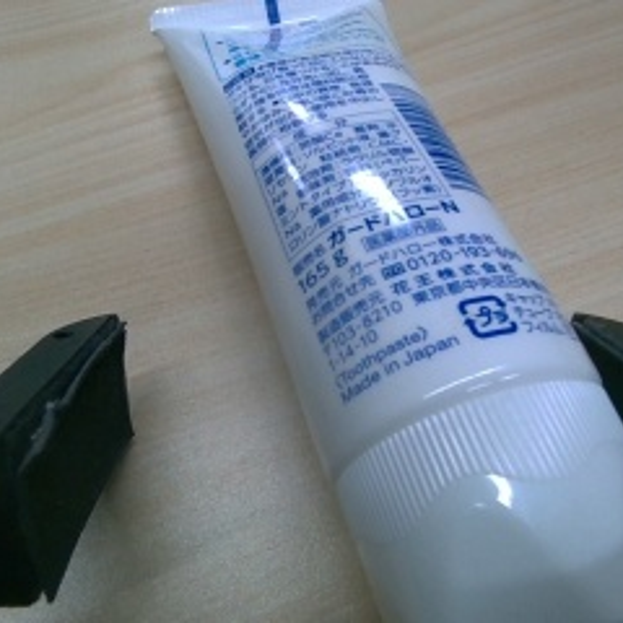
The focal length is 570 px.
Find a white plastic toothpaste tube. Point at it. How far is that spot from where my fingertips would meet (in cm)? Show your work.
Where the fingertips would meet: at (336, 349), depth ≈ 11.4 cm
White plastic toothpaste tube: at (512, 520), depth ≈ 6.1 cm
Forward = object depth - fingertip depth = 6.1 - 11.4 = -5.3 cm
Right of the fingertips ≈ 1.5 cm
Down from the fingertips ≈ 1.5 cm
Distance = √(forward² + right² + down²) = √((-5.3)² + 1.5² + 1.5²) = 5.7 cm
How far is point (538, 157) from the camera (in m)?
0.136
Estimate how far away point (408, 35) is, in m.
0.158
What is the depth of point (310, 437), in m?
0.104
